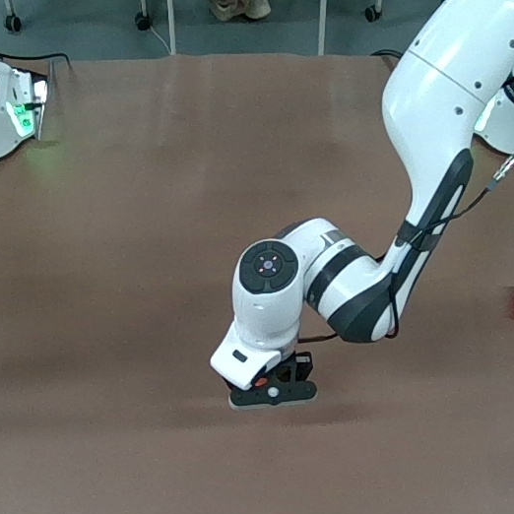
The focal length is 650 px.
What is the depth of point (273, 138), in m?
1.290
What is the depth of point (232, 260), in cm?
120.8
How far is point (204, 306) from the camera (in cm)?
117.4
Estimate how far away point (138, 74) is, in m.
1.364
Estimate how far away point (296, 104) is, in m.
1.317
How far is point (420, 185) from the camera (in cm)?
72.0
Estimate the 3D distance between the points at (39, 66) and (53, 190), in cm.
29.9
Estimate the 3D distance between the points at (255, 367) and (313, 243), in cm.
18.0
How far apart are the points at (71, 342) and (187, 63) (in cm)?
64.6
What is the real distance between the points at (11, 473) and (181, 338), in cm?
36.3
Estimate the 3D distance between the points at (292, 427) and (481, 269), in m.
0.458
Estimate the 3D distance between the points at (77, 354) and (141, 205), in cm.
32.3
